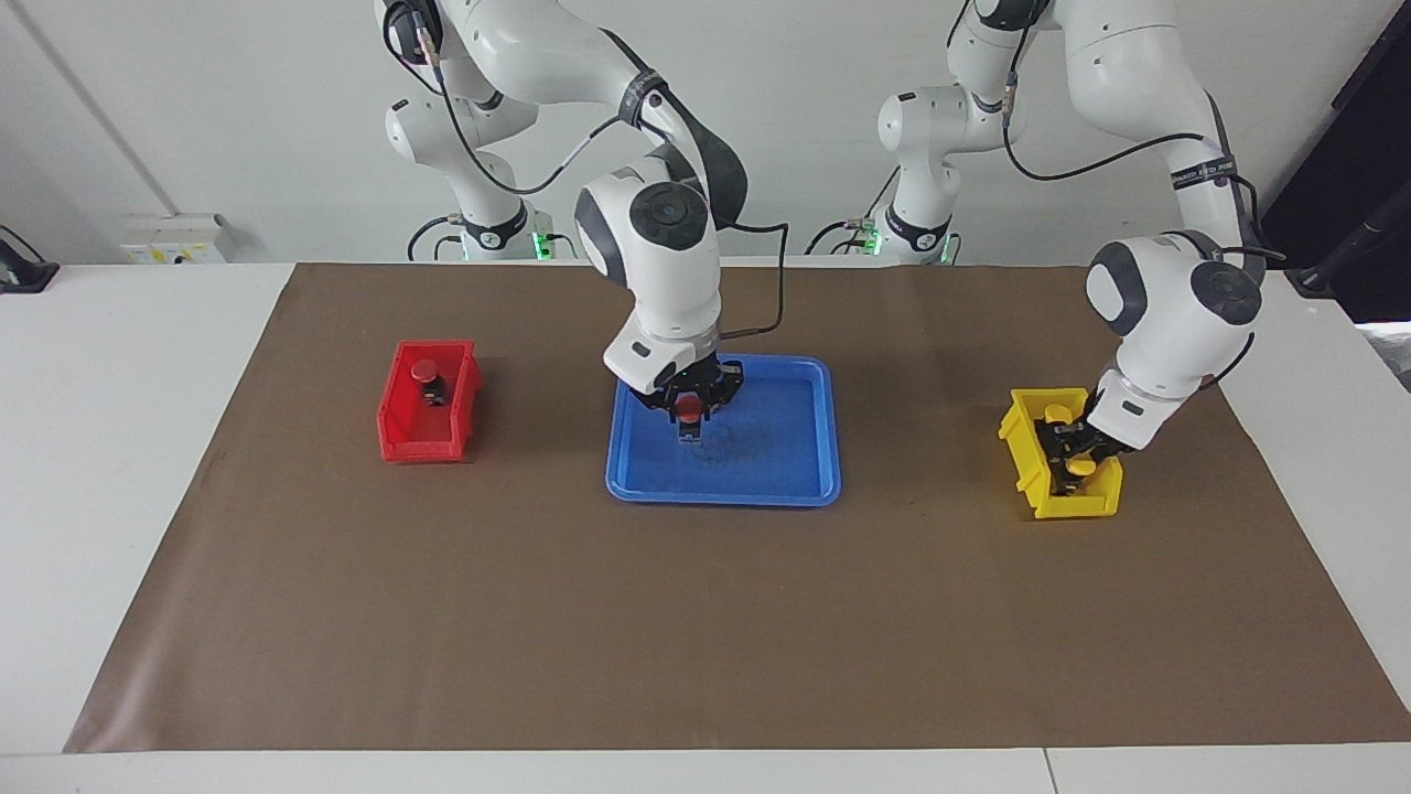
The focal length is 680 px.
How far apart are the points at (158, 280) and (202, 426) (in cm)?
36.1
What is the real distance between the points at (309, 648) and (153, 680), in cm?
17.5
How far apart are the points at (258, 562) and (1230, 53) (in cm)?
223.2
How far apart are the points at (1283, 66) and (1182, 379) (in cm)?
151.4
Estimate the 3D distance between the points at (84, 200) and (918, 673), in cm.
232.0
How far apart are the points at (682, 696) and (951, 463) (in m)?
0.510
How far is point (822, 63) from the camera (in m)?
1.591
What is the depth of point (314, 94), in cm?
159.4
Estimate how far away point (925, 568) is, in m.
0.917
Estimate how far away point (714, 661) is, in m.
0.841
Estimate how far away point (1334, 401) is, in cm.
110.4
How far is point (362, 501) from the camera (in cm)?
95.6
